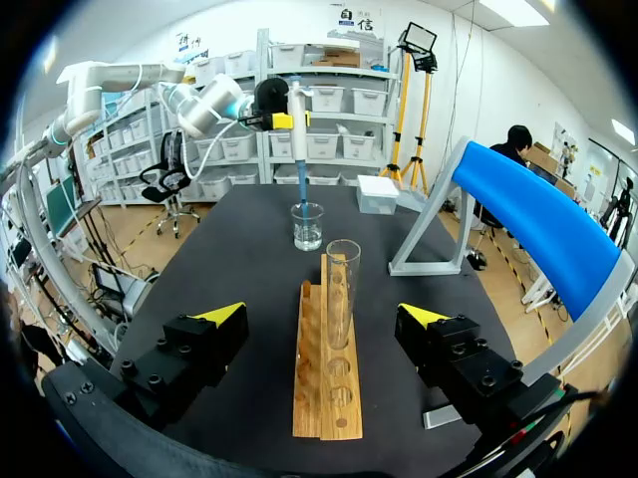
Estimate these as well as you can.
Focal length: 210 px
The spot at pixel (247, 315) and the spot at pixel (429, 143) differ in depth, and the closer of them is the spot at pixel (247, 315).
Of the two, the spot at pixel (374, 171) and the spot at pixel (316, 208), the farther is the spot at pixel (374, 171).
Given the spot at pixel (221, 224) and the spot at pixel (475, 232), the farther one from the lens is the spot at pixel (475, 232).
